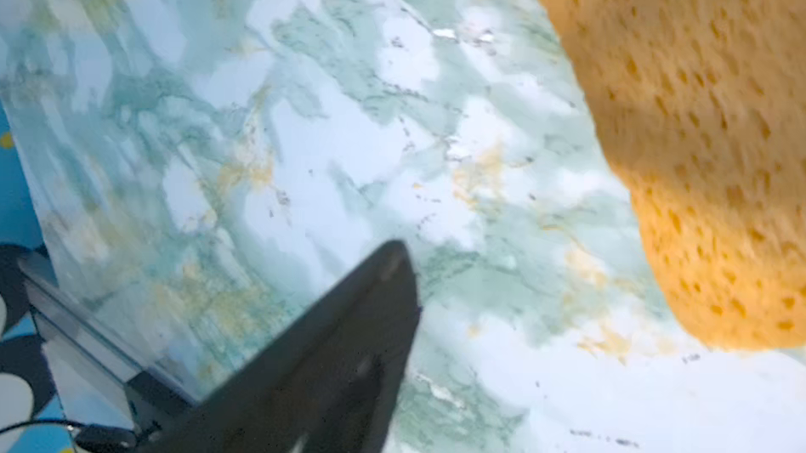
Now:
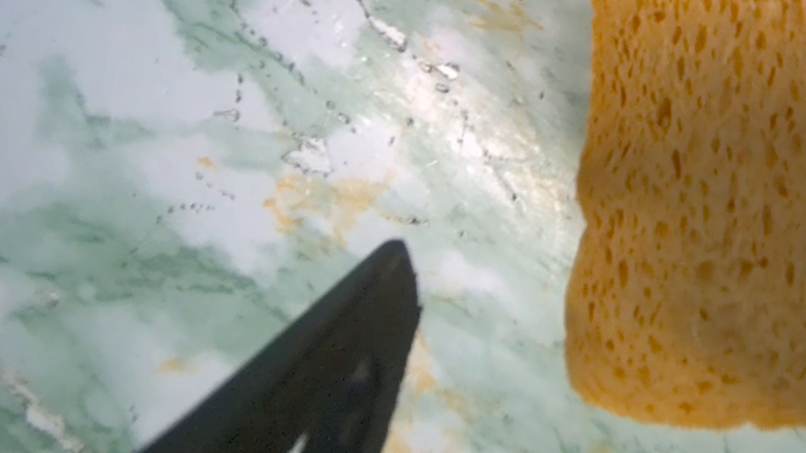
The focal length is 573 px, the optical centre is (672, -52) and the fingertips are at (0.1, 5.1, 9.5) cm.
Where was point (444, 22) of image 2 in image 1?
[465, 4]
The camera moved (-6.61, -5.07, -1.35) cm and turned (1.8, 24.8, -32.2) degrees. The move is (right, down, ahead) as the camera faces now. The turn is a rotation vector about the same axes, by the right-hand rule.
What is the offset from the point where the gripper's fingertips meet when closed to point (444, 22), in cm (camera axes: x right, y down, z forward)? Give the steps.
Same point in image 1: (465, 4)
Lens distortion: small
Corrected for the turn = (465, 4) rotated by (-1.8, -24.8, 32.2) degrees = (118, -199)
Parallax in x = 118 - 444 = -326 px
Pixels from centre = 118 - 672 = -554 px
Depth = (focal length * move right - pixels from centre * move ahead) / parallax = (573 * (-6.61) - (-554) * (-1.35)) / (-326) = (-3787.53 - 747.9) / (-326) = -4535.43 / (-326) = 13.9 cm
Right of the camera = (x - centre x) * depth / focal length = (444 - 672) * 13.9 / 573 = -5.5 cm
Down from the camera = (y - centre y) * depth / focal length = (22 - (-52)) * 13.9 / 573 = 1.8 cm
From the fingertips = (right, down, depth) - fingertips = (-5.5, 1.8, 13.9) - (0.1, 5.1, 9.5) = (-5.6, -3.3, 4.4) cm
If I closed now, would that point be between the fingertips? no
